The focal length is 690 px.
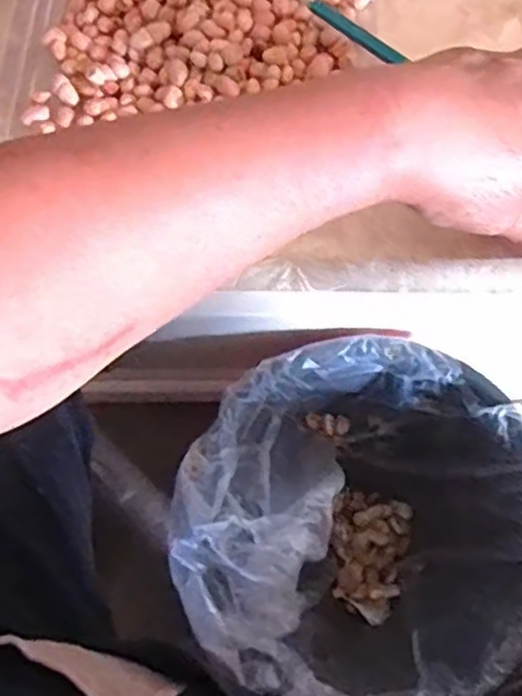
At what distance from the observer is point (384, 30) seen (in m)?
0.388

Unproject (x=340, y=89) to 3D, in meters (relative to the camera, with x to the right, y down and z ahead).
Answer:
(0.028, -0.092, 0.238)

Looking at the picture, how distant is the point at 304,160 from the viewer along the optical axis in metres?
0.228

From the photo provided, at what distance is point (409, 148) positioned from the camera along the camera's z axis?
23.6 centimetres

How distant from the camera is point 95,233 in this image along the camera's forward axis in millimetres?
215

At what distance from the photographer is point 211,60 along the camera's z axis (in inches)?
14.50

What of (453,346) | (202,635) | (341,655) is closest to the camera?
(202,635)

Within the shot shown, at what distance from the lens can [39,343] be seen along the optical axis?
0.215 metres

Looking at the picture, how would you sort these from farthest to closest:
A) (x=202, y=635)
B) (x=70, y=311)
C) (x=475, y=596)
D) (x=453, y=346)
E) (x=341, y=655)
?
(x=453, y=346) → (x=341, y=655) → (x=475, y=596) → (x=202, y=635) → (x=70, y=311)

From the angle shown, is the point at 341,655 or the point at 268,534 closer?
the point at 268,534

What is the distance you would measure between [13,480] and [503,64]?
1.013 feet

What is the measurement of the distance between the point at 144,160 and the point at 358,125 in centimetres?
7.4

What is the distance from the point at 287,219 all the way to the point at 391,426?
38.7 cm

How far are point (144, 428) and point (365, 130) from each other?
2.083 ft

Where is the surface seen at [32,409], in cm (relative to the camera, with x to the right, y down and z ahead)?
(-7.6, 2.0, 24.3)

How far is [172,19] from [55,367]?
0.807 feet

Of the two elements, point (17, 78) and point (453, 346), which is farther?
point (453, 346)

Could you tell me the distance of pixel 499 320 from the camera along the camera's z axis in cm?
76.8

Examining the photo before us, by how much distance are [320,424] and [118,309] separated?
397 mm

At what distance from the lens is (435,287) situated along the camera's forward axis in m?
0.355

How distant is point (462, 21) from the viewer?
393mm

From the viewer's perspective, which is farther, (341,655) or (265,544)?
(341,655)

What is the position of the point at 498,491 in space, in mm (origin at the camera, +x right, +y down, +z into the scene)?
(175, 105, 508)
